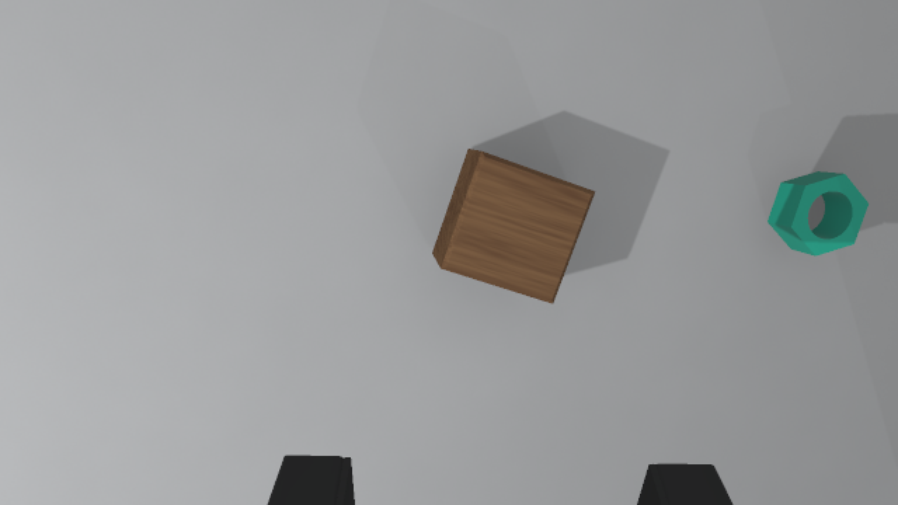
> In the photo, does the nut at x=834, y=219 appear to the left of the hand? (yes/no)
No.
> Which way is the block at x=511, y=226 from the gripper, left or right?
right
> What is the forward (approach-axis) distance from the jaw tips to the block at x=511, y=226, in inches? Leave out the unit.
3.9
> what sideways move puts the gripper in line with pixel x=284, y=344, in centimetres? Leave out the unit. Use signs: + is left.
6.5
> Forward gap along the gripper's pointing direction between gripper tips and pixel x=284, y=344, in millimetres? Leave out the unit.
98
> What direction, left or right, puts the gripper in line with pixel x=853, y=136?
right
